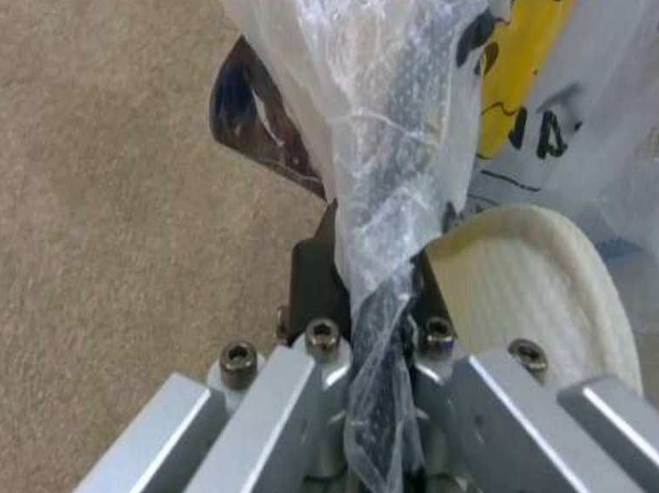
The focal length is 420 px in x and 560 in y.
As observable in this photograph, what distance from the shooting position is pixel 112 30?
1.158 ft

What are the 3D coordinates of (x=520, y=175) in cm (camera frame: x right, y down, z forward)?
(8.6, -2.4, 19.1)

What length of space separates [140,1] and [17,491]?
1.000 feet

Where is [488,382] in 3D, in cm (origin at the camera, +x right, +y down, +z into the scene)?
(3.1, 2.0, 8.4)

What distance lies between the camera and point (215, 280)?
328mm

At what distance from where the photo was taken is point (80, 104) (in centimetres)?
33.2

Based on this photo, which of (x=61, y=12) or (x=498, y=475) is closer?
(x=498, y=475)

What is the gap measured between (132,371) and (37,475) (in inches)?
2.94

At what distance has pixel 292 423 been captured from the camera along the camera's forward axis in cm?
7.8

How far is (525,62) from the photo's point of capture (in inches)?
5.65

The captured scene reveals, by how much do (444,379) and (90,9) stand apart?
0.39 meters

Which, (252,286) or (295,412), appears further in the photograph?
(252,286)

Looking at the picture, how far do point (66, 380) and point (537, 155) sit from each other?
0.31 m

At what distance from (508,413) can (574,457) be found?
12 mm

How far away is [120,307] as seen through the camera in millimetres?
306

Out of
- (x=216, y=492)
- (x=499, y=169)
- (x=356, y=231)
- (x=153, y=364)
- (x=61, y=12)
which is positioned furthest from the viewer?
(x=61, y=12)

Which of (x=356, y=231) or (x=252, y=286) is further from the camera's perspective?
(x=252, y=286)

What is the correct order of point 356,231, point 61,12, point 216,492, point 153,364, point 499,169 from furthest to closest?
1. point 61,12
2. point 153,364
3. point 499,169
4. point 356,231
5. point 216,492

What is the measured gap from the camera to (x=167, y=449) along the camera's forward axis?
0.232 feet

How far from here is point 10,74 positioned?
0.32 meters

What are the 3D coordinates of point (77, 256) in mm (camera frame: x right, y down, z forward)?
(-189, 6, 306)

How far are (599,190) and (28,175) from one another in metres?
0.37

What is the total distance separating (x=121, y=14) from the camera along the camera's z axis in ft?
1.18
